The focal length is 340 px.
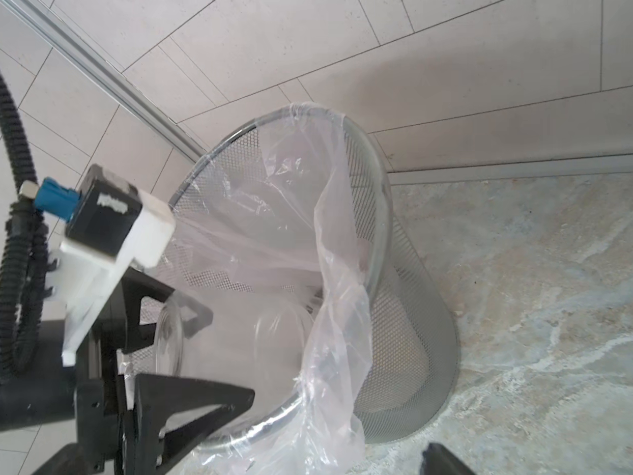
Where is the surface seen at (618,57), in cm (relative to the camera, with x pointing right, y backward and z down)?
(25.2, -36.8, -14.2)

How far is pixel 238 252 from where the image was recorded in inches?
14.91

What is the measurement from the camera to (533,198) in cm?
46.1

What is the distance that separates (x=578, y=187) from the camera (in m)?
0.444

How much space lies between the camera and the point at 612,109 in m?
0.412

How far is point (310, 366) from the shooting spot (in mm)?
175

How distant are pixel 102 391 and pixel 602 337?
0.428 m

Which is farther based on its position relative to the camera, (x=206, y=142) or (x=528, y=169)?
(x=206, y=142)

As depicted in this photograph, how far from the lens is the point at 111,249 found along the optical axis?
17.1 centimetres

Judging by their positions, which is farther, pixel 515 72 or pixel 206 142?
pixel 206 142

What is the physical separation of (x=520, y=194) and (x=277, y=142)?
313mm

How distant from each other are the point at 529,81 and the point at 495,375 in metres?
0.282

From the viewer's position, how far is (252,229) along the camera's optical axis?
0.377 metres

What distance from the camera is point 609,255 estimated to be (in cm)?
39.9

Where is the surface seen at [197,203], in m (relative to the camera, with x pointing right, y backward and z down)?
(-0.132, -0.359, -0.034)

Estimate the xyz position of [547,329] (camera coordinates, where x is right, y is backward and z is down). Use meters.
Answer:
(0.225, -0.392, 0.089)

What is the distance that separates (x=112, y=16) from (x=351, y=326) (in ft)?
1.880

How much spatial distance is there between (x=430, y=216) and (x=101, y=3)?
1.826ft

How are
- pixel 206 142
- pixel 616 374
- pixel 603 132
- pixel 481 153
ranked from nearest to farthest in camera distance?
pixel 616 374
pixel 603 132
pixel 481 153
pixel 206 142

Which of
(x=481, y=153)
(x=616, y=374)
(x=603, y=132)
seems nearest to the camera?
(x=616, y=374)

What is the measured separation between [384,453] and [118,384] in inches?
13.20

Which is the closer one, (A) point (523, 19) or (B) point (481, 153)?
(A) point (523, 19)

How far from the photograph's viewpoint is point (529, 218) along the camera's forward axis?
17.82 inches
